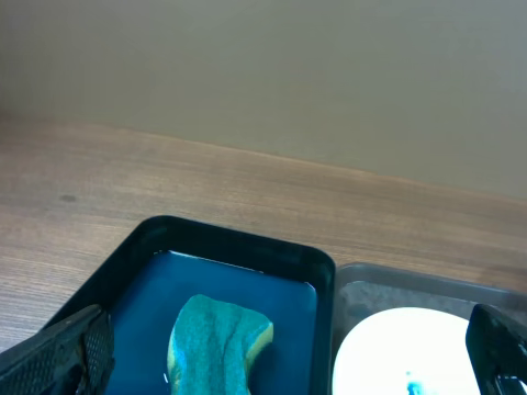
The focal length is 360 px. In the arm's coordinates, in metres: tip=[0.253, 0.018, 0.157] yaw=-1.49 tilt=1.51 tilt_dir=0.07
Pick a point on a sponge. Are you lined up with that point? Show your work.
Sponge: pixel (219, 342)
Going straight down, the gripper lands: below the picture
Gap right in the picture ≈ -0.026 m
Gap up in the picture ≈ 0.096 m
Picture right, in the arm's axes = (cos(yaw), sin(yaw)) = (cos(-1.49), sin(-1.49)) = (0.081, -0.997)
Picture up, in the arm's axes = (-sin(yaw), cos(yaw)) = (0.997, 0.081)
Move = gap right × picture right + gap up × picture up = -0.026 × (0.081, -0.997) + 0.096 × (0.997, 0.081) = (0.094, 0.034) m
Goal = tip + move = (0.253, 0.018) + (0.094, 0.034) = (0.347, 0.052) m
Length of the move = √(0.094² + 0.034²) = 0.100 m
Lined up (within 0.02 m)? 0.100 ≥ 0.02, so no
